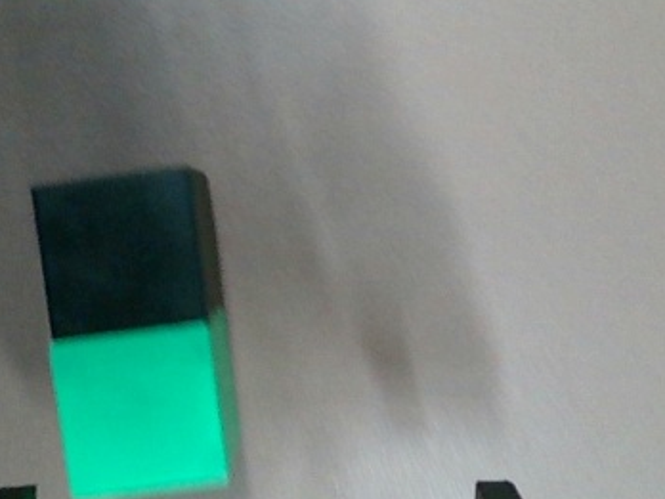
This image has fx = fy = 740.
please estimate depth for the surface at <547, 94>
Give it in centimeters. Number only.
19.4

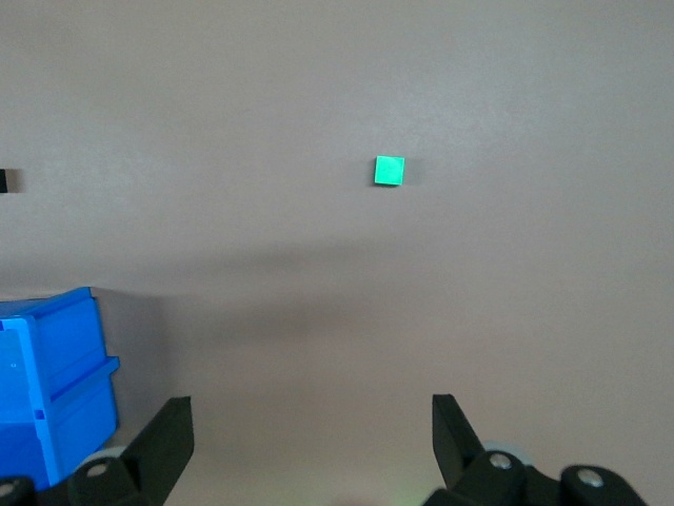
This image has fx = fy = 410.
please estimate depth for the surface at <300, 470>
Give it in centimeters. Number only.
65.0

